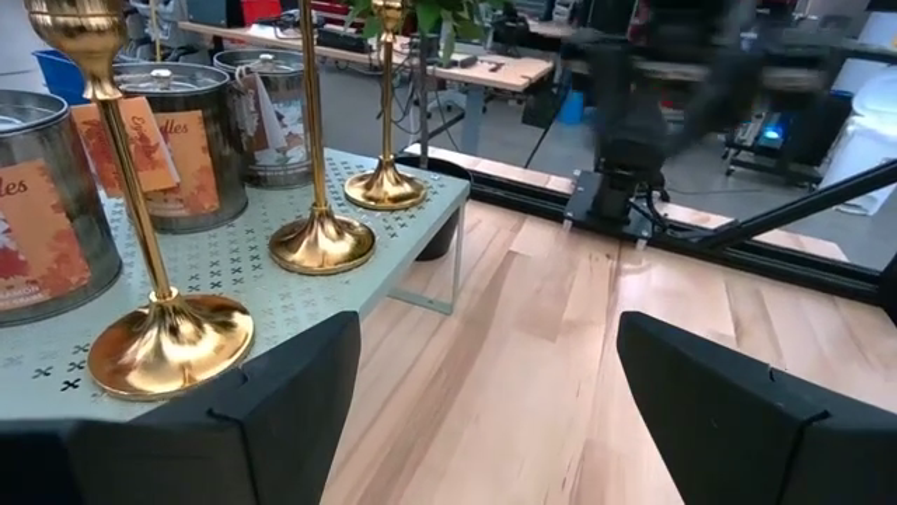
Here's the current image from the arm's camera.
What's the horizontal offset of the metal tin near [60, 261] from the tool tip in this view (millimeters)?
About 197mm to the left.

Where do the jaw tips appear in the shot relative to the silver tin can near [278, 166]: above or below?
In the shot, the jaw tips are below the silver tin can near [278, 166].

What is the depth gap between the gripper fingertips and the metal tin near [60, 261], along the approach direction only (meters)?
Roughly 0.103m.

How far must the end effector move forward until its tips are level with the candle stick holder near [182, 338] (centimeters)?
Still 7.6cm.

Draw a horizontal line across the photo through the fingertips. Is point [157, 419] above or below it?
In the photo, point [157, 419] is below the fingertips.

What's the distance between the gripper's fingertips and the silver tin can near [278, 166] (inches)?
About 11.6in straight-line.

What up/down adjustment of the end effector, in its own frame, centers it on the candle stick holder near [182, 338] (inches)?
Go 1.8in down.

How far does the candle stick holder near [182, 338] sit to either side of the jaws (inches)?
I'd say 5.1in to the left.

